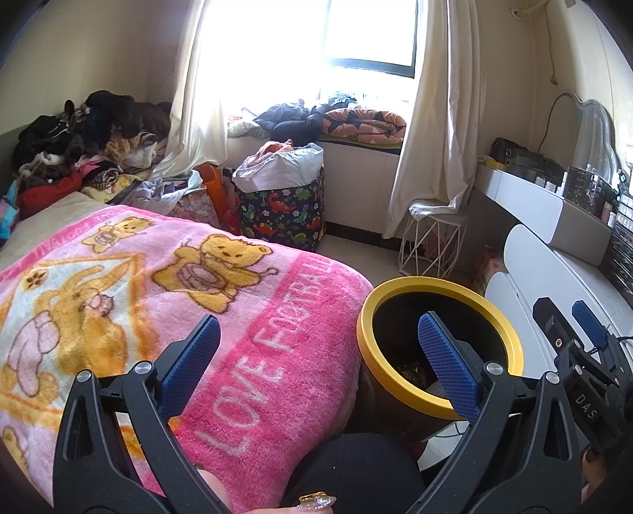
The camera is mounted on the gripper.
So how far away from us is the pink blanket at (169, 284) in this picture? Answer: About 35.7 cm.
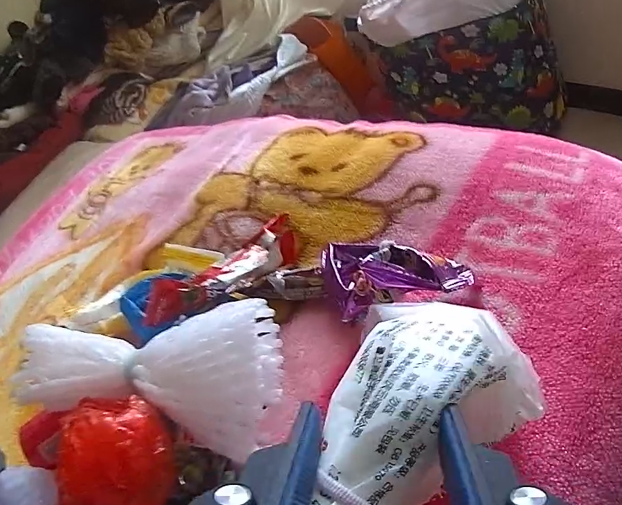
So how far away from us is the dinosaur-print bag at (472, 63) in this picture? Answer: About 93.7 cm.
